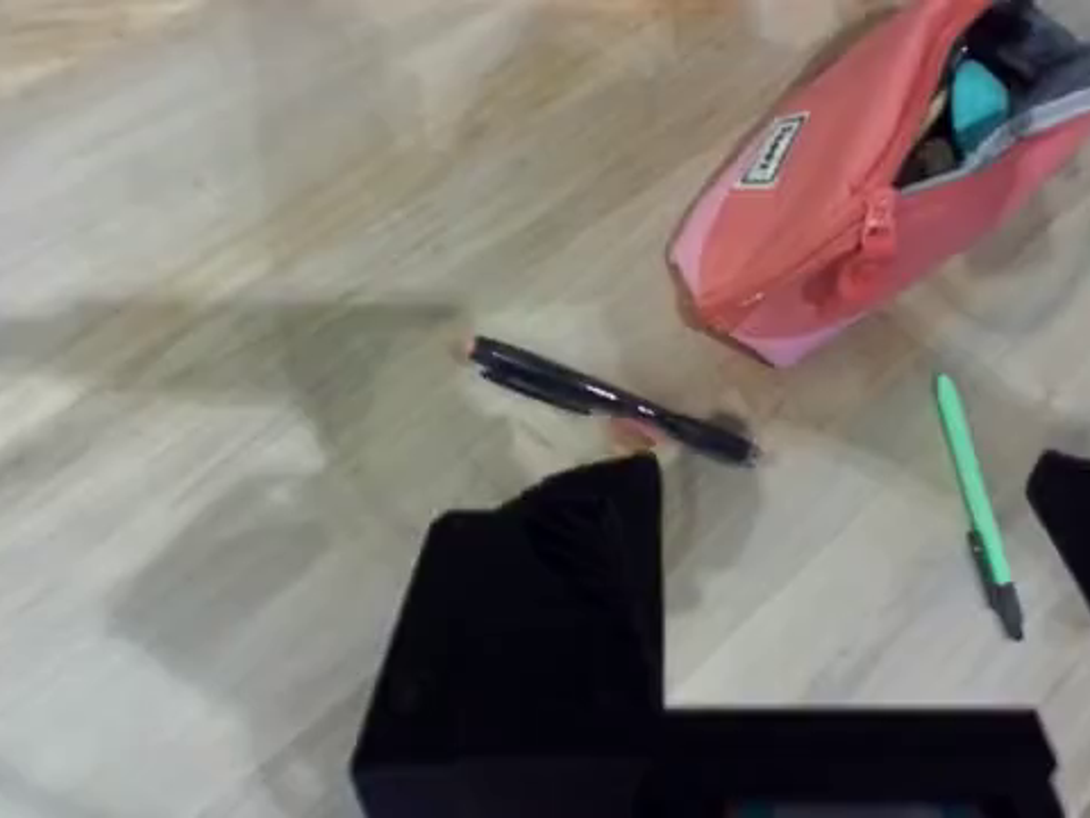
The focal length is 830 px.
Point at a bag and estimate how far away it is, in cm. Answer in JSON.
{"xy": [829, 216], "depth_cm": 29.1}
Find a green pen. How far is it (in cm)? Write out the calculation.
Location: (986, 541)
Opposite edges: (940, 373), (1011, 637)
Size in the image = sqrt((1011 - 940)**2 + (637 - 373)**2) = 273 px
Actual size ~ 14.4 cm
Distance = focal length * actual size / size in the image = 830 * 14.4 / 273 = 43.8 cm
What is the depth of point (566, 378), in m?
0.336
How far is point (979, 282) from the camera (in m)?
0.431
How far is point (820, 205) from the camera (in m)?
0.295
